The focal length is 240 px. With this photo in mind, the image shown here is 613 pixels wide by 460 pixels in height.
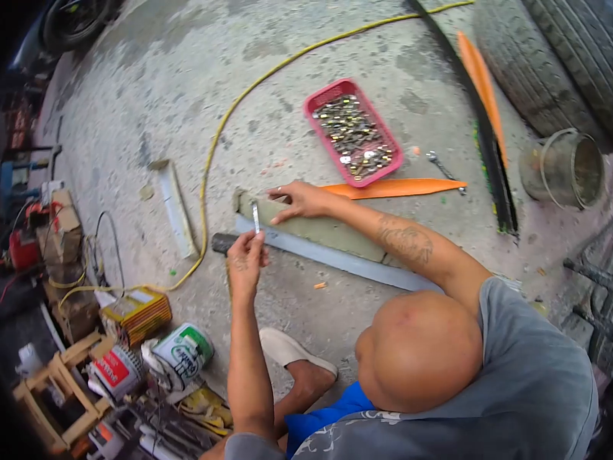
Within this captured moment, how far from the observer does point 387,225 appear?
0.358m

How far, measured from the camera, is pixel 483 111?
0.367 metres

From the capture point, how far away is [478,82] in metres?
0.385

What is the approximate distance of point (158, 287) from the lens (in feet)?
2.410

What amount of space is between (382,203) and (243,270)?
33.0 centimetres

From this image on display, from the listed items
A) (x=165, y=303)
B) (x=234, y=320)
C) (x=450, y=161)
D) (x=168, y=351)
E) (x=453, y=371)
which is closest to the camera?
(x=453, y=371)

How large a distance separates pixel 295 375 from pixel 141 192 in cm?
76.9

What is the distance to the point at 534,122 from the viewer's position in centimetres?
32.4

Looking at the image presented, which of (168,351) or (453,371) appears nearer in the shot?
(453,371)

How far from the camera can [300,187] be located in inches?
17.34

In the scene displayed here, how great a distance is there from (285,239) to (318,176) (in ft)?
0.532

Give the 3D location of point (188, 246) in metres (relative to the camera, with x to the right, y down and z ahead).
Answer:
(-0.340, 0.047, 0.618)

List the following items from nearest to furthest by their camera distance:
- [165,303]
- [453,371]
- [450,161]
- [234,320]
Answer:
1. [453,371]
2. [234,320]
3. [450,161]
4. [165,303]

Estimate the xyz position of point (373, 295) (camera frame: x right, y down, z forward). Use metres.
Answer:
(0.163, 0.161, 0.547)

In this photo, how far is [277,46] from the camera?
0.491 meters

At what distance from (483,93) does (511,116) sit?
10.1 cm

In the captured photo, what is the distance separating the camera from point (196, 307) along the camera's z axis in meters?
0.704

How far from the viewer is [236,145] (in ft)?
1.840

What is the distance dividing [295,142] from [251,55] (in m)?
0.308

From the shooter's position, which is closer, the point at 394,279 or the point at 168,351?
the point at 394,279

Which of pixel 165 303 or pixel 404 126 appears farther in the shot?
pixel 165 303

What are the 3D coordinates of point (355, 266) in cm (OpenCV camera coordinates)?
(10.6, 8.1, 50.5)

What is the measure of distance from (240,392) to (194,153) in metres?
0.601
